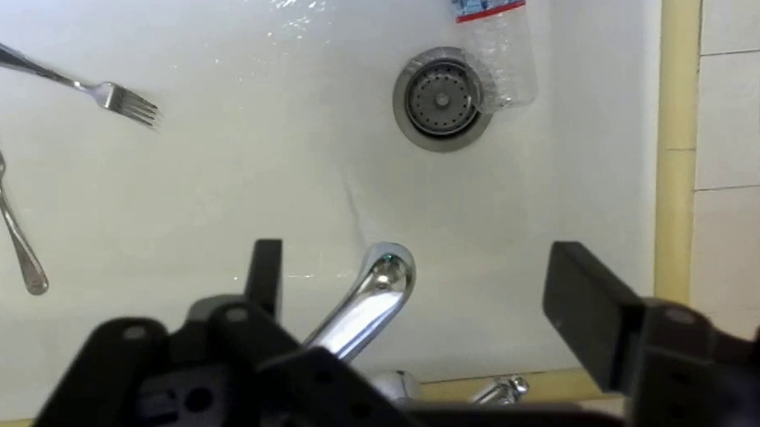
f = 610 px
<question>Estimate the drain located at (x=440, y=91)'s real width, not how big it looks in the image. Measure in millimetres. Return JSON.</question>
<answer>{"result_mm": 99}</answer>
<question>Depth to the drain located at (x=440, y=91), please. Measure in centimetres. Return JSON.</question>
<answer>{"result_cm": 65.2}</answer>
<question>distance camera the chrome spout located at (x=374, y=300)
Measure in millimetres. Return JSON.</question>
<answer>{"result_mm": 310}</answer>
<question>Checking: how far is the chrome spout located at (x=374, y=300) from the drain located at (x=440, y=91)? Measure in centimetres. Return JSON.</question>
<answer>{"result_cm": 40.0}</answer>
